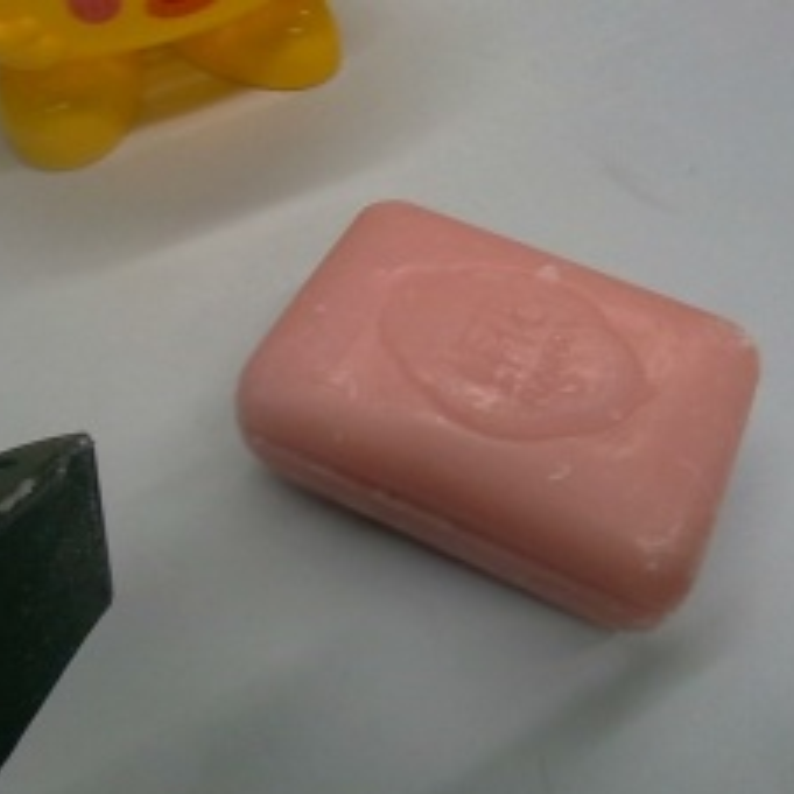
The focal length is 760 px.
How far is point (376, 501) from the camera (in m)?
0.122
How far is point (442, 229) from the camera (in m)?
0.134
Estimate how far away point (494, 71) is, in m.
0.203
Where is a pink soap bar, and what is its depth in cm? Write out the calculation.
Location: (491, 393)
Opposite edges: (280, 319), (722, 496)
Size in the image = √((722 - 280)² + (496 - 319)²) = 476 px
Actual size ≈ 7.4 cm
Distance = focal length × actual size / size in the image = 760 × 7.4 / 476 = 11.8 cm
